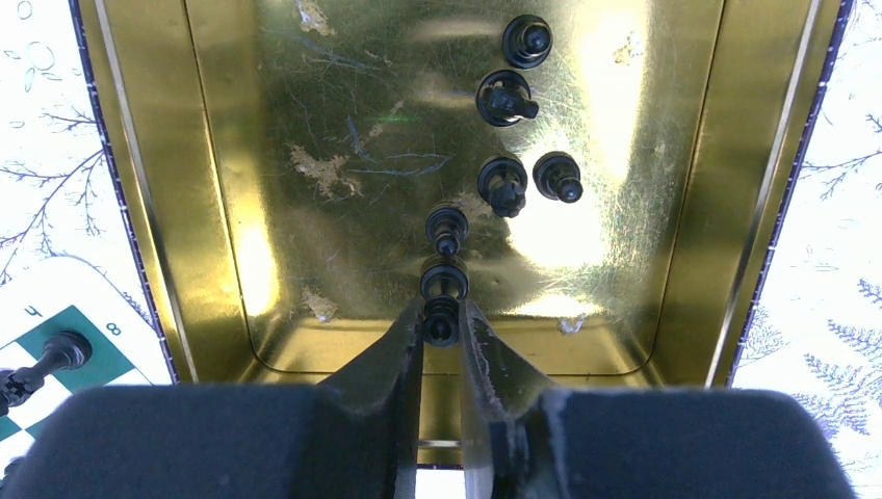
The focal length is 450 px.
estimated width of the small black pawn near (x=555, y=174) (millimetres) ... 15
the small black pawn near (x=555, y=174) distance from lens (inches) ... 5.9
